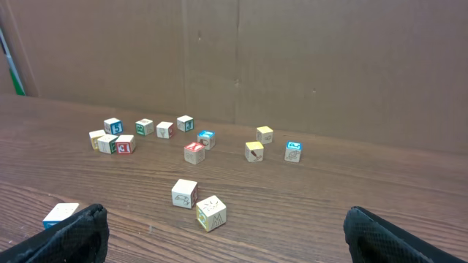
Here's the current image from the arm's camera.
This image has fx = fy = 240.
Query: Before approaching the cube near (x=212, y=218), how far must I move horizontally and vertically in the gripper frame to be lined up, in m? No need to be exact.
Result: Left 0.03 m, then down 0.16 m
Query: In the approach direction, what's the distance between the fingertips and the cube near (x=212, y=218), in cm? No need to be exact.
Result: Approximately 16 cm
